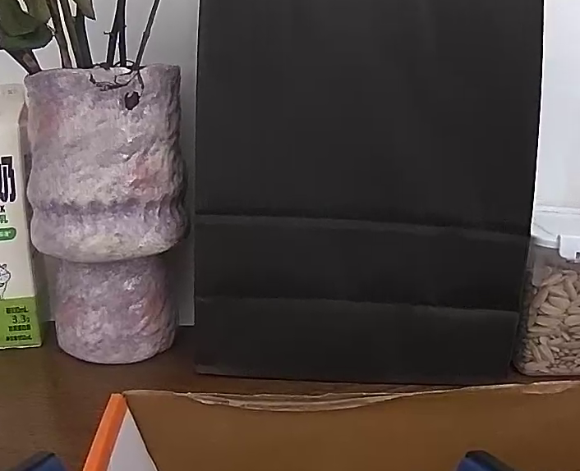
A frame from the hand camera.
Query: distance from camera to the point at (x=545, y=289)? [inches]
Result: It's 18 in away.
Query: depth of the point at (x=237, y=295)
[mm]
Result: Roughly 467 mm.
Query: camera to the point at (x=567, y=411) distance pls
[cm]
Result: Roughly 33 cm from the viewpoint.
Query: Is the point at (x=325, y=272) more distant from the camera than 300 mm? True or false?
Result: true
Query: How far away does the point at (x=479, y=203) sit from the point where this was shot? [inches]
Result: Approximately 17 in.
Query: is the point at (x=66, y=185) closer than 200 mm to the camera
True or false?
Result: false
